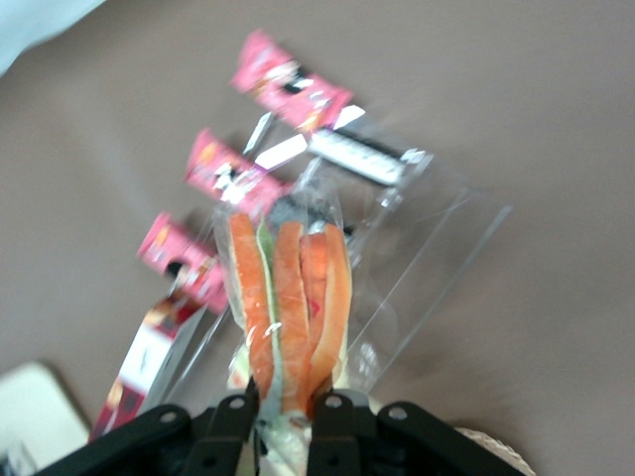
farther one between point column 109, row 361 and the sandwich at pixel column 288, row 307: point column 109, row 361
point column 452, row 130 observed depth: 16.5 inches
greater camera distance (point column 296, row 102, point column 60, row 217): point column 60, row 217
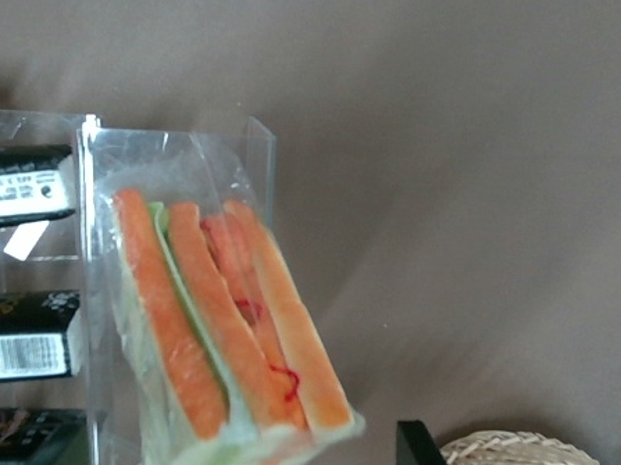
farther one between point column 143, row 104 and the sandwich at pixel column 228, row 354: point column 143, row 104
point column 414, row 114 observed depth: 14.4 inches
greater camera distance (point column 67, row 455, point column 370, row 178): point column 370, row 178
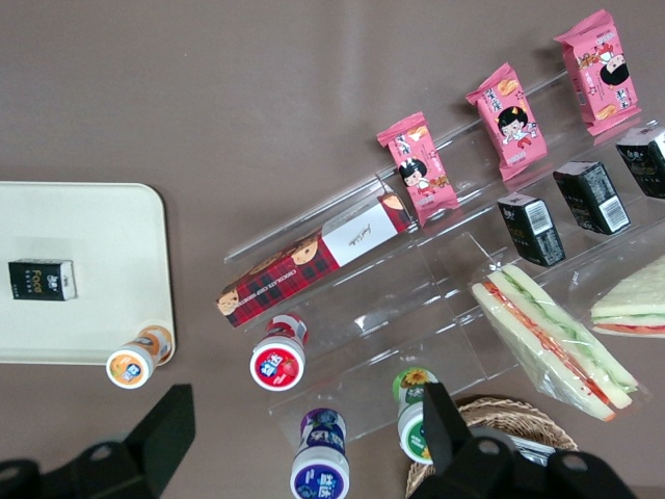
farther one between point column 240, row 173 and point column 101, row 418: point column 101, row 418
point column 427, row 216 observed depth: 19.0 inches
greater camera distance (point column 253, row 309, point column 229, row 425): point column 229, row 425
